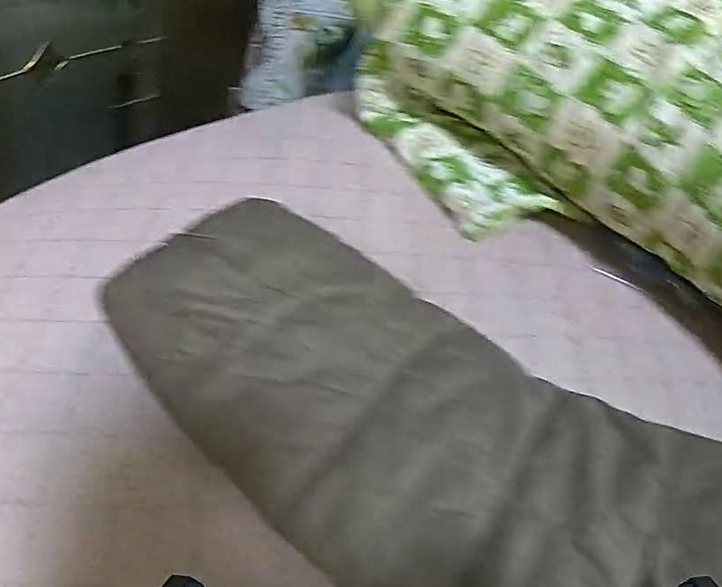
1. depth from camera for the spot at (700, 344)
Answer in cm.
36.5 cm, roughly.
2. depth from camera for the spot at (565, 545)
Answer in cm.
19.0 cm, roughly.
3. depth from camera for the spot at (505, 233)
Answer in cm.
39.6 cm, roughly.
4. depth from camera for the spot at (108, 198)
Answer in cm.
35.0 cm, roughly.
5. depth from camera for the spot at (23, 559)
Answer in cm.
16.2 cm, roughly.
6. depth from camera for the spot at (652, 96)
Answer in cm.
29.8 cm, roughly.
